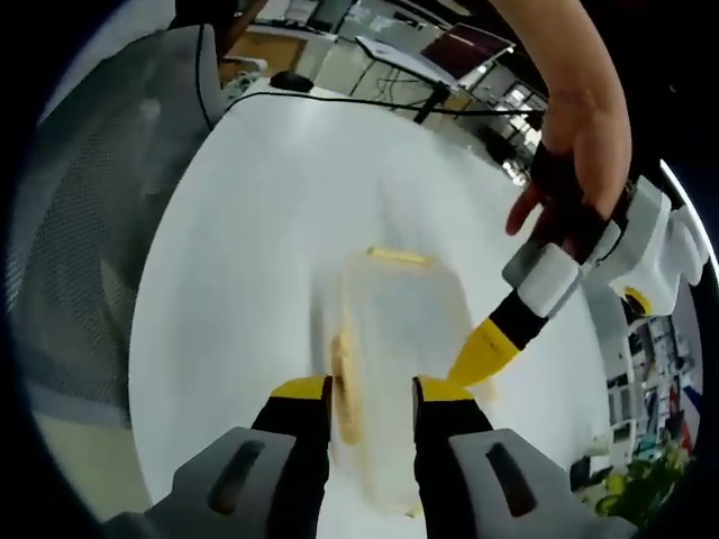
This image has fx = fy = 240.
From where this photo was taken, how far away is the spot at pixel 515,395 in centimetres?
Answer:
24.7
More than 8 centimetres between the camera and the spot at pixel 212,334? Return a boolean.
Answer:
true
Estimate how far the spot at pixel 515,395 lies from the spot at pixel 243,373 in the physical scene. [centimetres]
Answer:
32.1
